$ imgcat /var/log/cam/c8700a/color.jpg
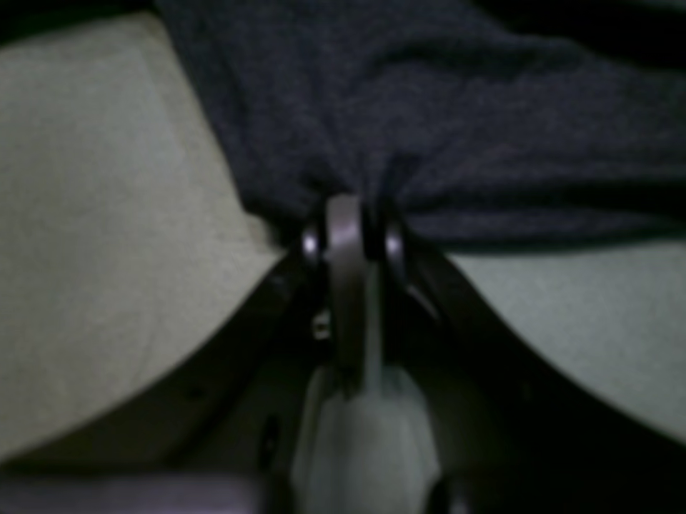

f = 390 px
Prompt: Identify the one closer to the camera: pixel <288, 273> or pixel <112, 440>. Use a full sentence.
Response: Pixel <288, 273> and pixel <112, 440> differ in depth, and the closer of them is pixel <112, 440>.

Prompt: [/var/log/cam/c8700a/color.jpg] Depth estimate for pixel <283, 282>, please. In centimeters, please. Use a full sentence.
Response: The range from the camera to pixel <283, 282> is 8.5 cm.

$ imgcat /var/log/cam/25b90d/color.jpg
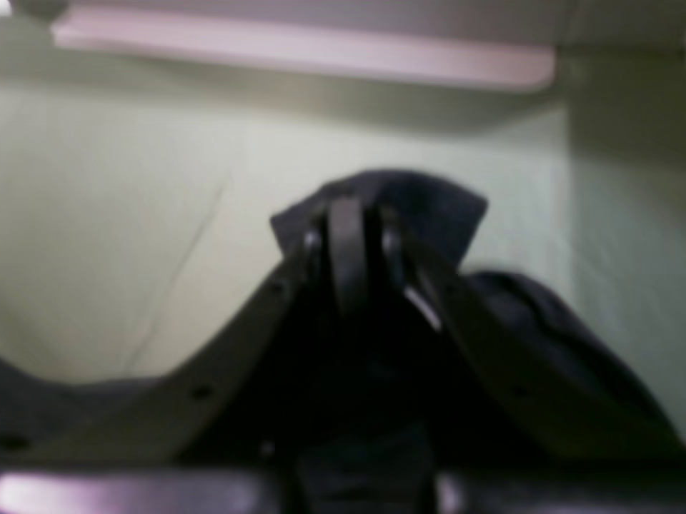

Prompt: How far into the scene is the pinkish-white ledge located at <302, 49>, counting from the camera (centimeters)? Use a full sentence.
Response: The distance from the camera to the pinkish-white ledge located at <302, 49> is 39.6 cm.

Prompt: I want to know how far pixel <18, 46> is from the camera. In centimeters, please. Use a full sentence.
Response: From where the picture was taken, pixel <18, 46> is about 44.9 cm away.

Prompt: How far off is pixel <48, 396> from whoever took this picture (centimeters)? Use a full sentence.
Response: Relative to the camera, pixel <48, 396> sits at a depth of 22.3 cm.

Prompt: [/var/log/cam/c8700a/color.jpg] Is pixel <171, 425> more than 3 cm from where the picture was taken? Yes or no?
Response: Yes

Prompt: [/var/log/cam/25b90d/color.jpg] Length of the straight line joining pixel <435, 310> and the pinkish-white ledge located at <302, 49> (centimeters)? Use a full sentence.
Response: The distance of pixel <435, 310> from the pinkish-white ledge located at <302, 49> is about 39.2 cm.

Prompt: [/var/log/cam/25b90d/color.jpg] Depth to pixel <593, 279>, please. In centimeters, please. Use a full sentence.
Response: The distance from the camera to pixel <593, 279> is 24.0 cm.

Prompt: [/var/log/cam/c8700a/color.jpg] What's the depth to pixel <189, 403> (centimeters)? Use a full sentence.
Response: The depth of pixel <189, 403> is 5.6 cm.

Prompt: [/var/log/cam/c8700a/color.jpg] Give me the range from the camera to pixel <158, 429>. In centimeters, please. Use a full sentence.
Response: The z-distance from the camera to pixel <158, 429> is 5.2 cm.

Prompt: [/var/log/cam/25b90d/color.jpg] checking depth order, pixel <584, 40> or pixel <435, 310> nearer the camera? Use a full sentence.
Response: Looking at pixel <584, 40> and pixel <435, 310>, the camera sits closer to pixel <435, 310>.

